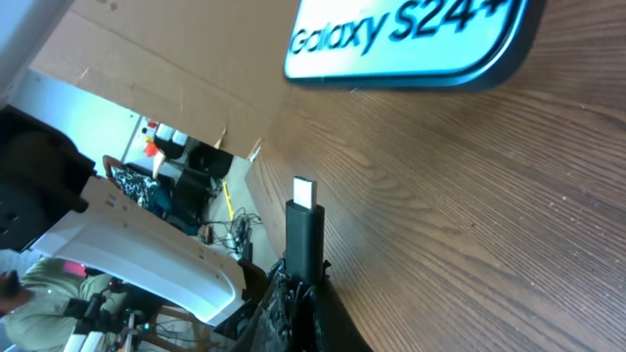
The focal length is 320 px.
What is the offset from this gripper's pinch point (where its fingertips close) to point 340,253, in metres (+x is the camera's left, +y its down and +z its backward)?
(-0.047, 0.087, -0.394)

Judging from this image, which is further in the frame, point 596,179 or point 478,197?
point 478,197

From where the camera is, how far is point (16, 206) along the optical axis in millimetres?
217

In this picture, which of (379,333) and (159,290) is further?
(379,333)

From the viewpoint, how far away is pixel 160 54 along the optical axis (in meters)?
0.744

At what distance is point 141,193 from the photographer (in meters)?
3.289

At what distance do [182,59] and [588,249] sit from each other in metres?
0.812

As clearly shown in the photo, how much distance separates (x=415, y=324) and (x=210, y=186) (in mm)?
3647

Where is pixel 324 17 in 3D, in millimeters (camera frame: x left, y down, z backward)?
(-4, -47, -95)

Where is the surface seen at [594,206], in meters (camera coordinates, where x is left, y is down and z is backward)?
(-0.234, 0.027, -0.259)

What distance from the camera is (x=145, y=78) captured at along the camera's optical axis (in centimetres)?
75.2

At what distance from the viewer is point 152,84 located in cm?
76.1

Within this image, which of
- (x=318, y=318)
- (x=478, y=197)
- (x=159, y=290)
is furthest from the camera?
(x=478, y=197)

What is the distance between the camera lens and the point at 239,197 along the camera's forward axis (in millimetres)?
3110

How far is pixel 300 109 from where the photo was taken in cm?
78.9

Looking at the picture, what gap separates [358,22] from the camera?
82 millimetres

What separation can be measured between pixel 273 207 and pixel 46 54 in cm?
58.5

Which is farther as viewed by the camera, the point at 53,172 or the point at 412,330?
the point at 412,330

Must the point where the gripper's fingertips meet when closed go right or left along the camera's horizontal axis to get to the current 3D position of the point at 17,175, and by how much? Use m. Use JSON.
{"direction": "left", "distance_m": 0.198}

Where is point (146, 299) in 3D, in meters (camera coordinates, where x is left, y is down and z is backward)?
(0.811, 0.620, -1.558)

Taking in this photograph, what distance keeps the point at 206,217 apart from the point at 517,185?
12.232 feet

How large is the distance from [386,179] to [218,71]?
55.3cm

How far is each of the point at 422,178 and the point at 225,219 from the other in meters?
3.001

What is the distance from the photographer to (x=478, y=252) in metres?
0.321

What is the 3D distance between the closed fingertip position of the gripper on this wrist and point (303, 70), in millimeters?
67

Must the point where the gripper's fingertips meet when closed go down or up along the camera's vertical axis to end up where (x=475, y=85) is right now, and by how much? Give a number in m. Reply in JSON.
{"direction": "up", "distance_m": 0.051}

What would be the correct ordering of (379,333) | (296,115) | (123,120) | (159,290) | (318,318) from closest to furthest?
(318,318), (159,290), (379,333), (296,115), (123,120)
